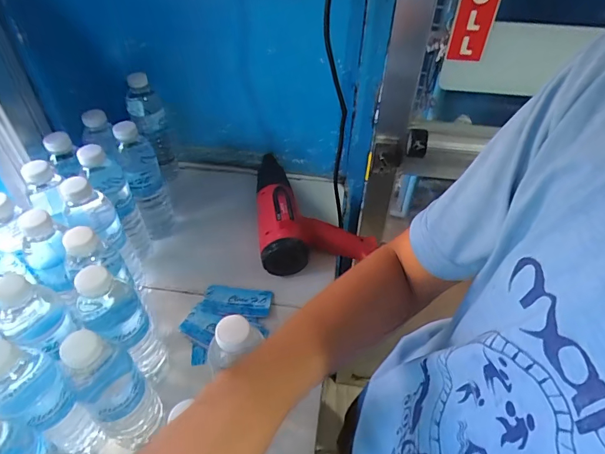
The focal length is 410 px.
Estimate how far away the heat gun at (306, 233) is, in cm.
70.5
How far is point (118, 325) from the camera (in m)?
0.443
